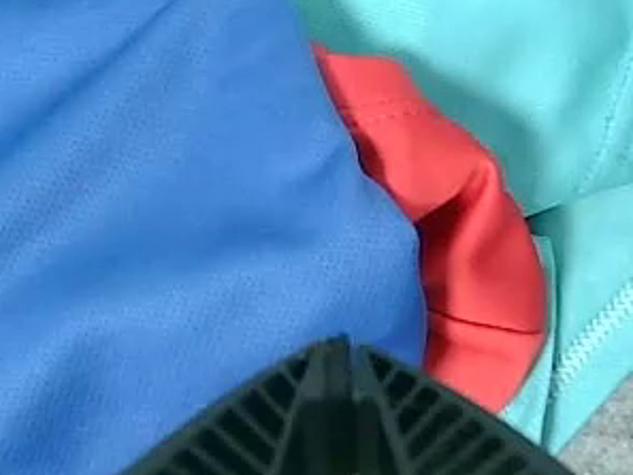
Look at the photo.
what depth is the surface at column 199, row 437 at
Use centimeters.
Around 11.2 centimeters

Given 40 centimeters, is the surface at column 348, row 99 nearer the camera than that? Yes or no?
Yes

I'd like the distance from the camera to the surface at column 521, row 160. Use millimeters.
Around 218 millimeters

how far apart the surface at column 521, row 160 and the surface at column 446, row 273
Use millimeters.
Around 34 millimeters

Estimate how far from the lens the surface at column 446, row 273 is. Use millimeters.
Around 204 millimeters

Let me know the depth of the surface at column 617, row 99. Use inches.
Around 8.6 inches

